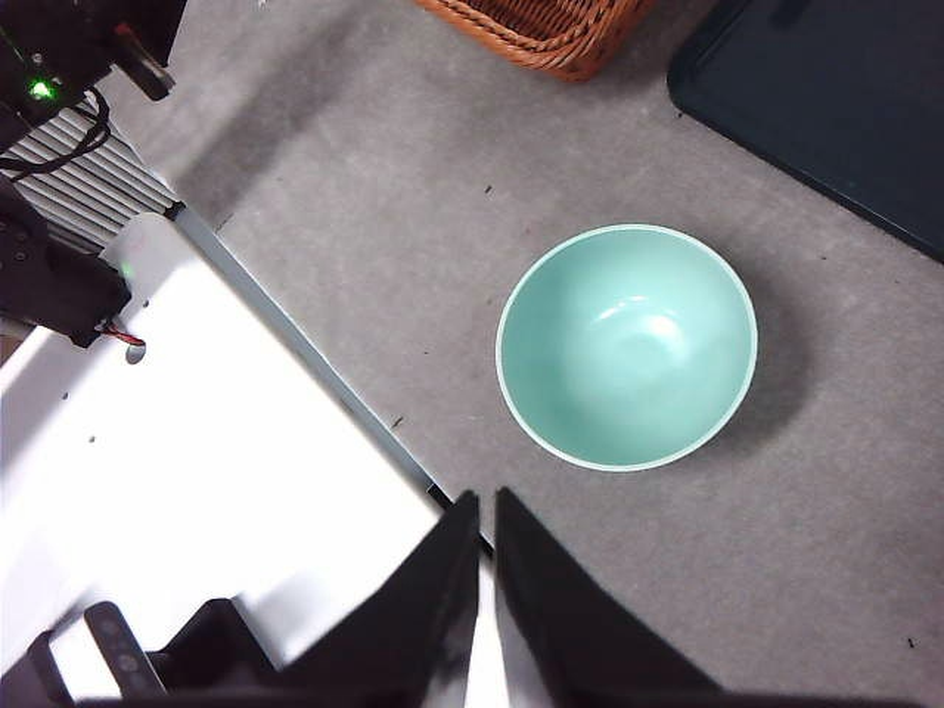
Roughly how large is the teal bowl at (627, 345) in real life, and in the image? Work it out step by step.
Physical size ≈ 12.3 cm
Edge pixels: (496, 348), (757, 348)
Size in pixels = 757 − 496 = 261 px
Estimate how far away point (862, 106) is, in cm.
35.1
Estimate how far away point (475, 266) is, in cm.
41.2
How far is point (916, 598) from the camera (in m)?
0.285
